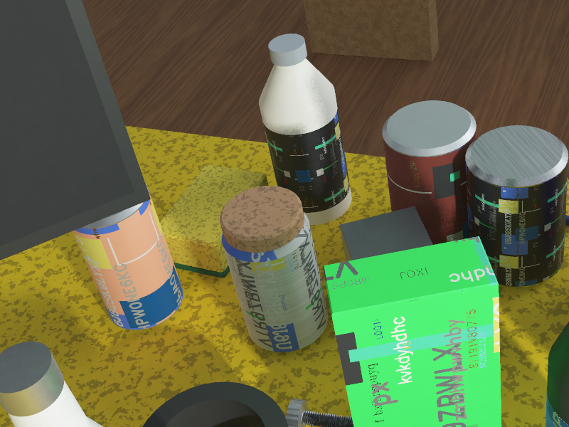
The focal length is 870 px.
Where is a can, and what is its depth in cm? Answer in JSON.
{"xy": [430, 165], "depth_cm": 67.1}
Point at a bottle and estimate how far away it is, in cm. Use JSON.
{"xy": [304, 132], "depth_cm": 72.5}
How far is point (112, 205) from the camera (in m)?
0.599
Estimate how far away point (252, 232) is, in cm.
60.7
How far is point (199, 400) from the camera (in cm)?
59.7
